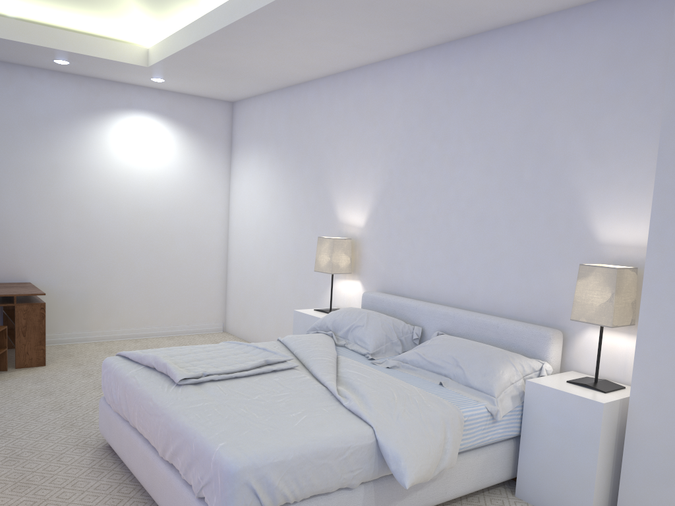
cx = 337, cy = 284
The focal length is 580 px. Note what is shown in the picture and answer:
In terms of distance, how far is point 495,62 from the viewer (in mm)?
3468

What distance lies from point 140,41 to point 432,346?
3.65 m

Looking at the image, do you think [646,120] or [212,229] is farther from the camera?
[212,229]

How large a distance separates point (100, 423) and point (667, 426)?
280 cm

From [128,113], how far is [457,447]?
15.3 ft

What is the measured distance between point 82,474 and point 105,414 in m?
0.34

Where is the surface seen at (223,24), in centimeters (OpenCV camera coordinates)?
(-72, -165, 371)

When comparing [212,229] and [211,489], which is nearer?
[211,489]

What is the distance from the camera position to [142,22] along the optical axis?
15.6ft

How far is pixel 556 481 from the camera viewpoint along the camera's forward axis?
8.98ft

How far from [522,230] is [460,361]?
0.86 m

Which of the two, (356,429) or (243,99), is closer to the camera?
(356,429)

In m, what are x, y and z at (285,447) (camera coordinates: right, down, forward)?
(-0.19, 0.59, 2.10)

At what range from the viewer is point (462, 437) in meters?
2.64

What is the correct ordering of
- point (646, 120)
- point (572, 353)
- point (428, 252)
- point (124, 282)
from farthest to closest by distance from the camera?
1. point (124, 282)
2. point (428, 252)
3. point (572, 353)
4. point (646, 120)

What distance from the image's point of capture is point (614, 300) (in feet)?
8.66

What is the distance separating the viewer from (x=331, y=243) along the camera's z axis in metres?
4.41

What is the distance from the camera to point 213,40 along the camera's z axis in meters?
4.02

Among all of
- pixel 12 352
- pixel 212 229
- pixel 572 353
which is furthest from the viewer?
pixel 212 229

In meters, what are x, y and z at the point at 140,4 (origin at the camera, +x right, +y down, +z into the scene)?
(-1.53, -2.17, 4.53)

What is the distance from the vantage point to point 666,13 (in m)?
2.69

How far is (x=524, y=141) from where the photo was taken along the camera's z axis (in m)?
3.32

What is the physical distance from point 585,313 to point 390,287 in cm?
171
